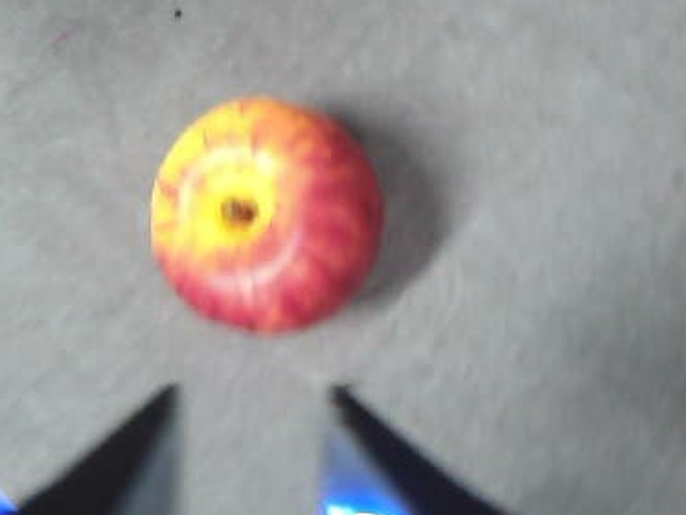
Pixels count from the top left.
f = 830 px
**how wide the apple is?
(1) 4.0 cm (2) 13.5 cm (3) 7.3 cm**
3

